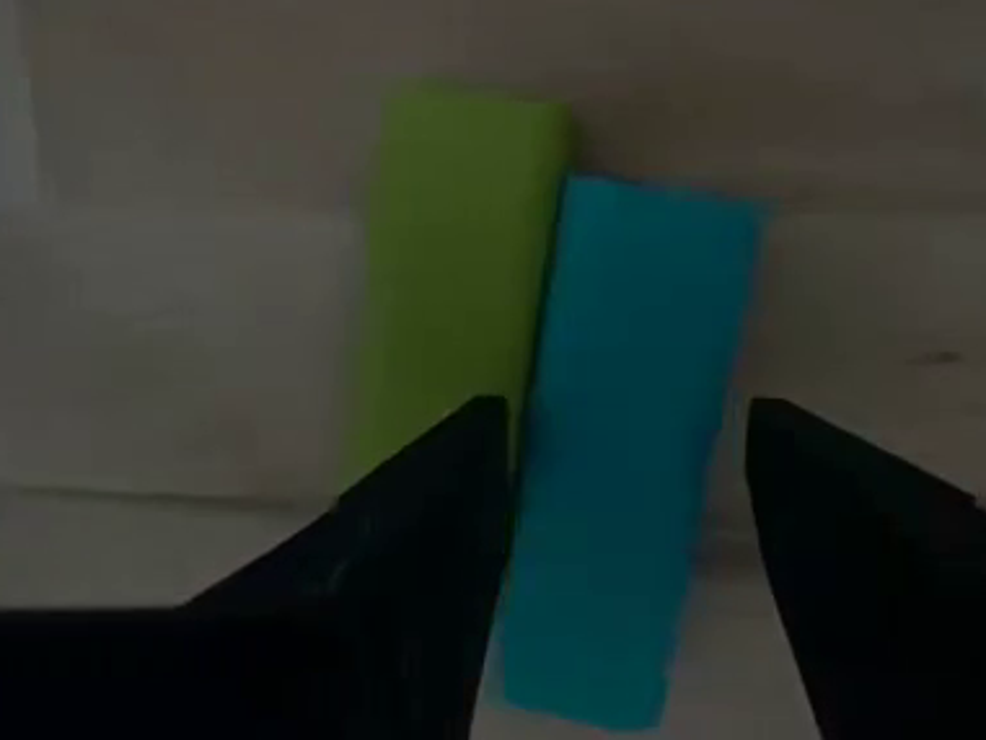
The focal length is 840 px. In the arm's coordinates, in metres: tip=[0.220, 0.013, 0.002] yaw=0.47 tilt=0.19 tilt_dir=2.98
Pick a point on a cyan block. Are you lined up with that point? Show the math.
Cyan block: at (619, 430)
Going straight down, the gripper lands at: (633, 421)
Offset right in the image ≈ -0.001 m
Offset up in the image ≈ -0.002 m
Image right, in the arm's axes = (cos(yaw), sin(yaw)) = (cos(0.47), sin(0.47)) = (0.892, 0.453)
Image up, in the arm's axes = (-sin(yaw), cos(yaw)) = (-0.453, 0.892)
Move = offset right × image right + offset up × image up = -0.001 × (0.892, 0.453) + (-0.002) × (-0.453, 0.892) = (0.000, -0.002) m
New position = tip + move = (0.220, 0.013) + (0.000, -0.002) = (0.220, 0.011) m
Distance to move = √(0.000² + (-0.002)²) = 0.002 m
Lined up (within 0.02 m)? 0.002 < 0.02, so yes
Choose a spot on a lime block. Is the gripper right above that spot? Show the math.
Lime block: at (443, 288)
Going straight down, the gripper lands at: (633, 421)
Offset right in the image ≈ -0.026 m
Offset up in the image ≈ 0.015 m
Image right, in the arm's axes = (cos(yaw), sin(yaw)) = (cos(0.47), sin(0.47)) = (0.892, 0.453)
Image up, in the arm's axes = (-sin(yaw), cos(yaw)) = (-0.453, 0.892)
Move = offset right × image right + offset up × image up = -0.026 × (0.892, 0.453) + 0.015 × (-0.453, 0.892) = (-0.030, 0.002) m
New position = tip + move = (0.220, 0.013) + (-0.030, 0.002) = (0.190, 0.015) m
Distance to move = √((-0.030)² + 0.002²) = 0.030 m
Lined up (within 0.02 m)? 0.030 ≥ 0.02, so no
